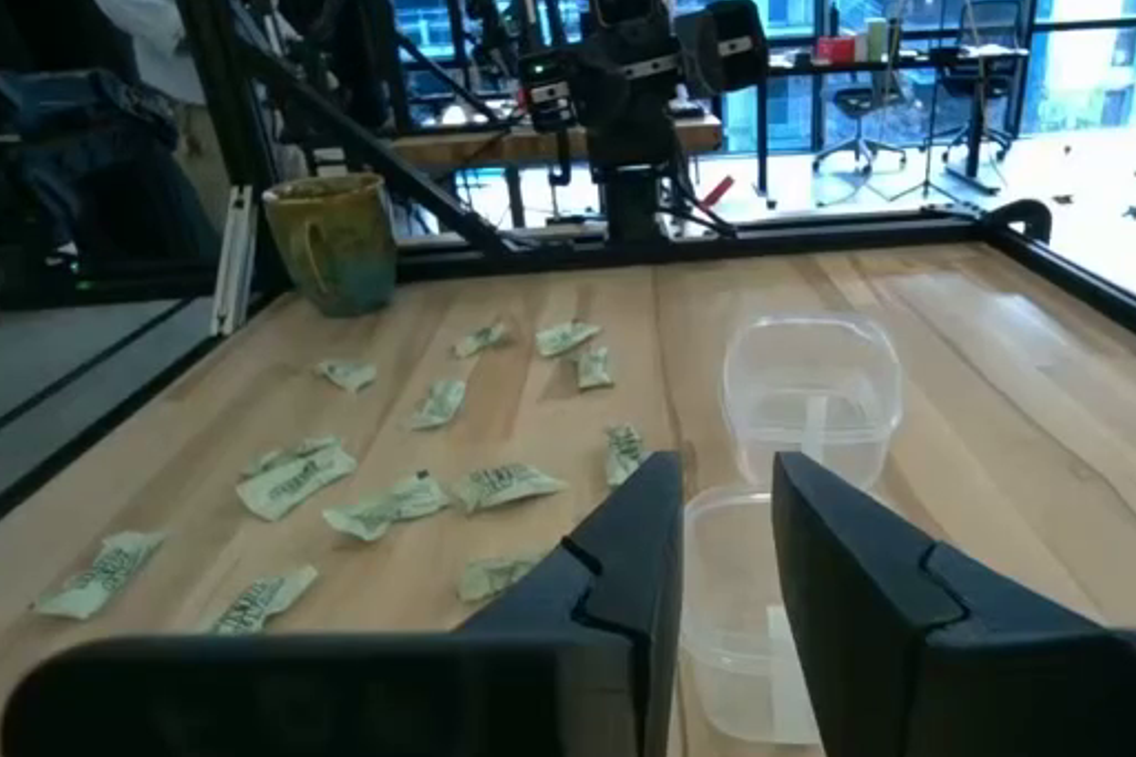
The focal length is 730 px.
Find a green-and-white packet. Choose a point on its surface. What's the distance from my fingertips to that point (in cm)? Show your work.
Where the fingertips would meet: pixel (742, 489), depth ≈ 10.9 cm
Green-and-white packet: pixel (129, 547), depth ≈ 35.5 cm
Forward = object depth - fingertip depth = 35.5 - 10.9 = 24.6 cm
Right of the fingertips ≈ -28.0 cm
Down from the fingertips ≈ 7.2 cm
Distance = √(forward² + right² + down²) = √(24.6² + (-28.0)² + 7.2²) = 38.0 cm
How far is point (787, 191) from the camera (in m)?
4.067
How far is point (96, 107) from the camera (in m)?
0.832
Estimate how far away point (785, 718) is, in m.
0.241
